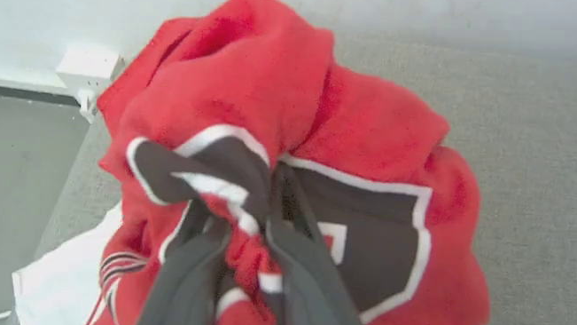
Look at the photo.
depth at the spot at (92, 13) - 0.609m.
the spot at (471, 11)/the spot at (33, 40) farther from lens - The spot at (33, 40).
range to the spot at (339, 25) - 0.518m.
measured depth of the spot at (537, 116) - 0.367m.
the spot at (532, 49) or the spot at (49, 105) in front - The spot at (532, 49).
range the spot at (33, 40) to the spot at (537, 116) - 0.748m.
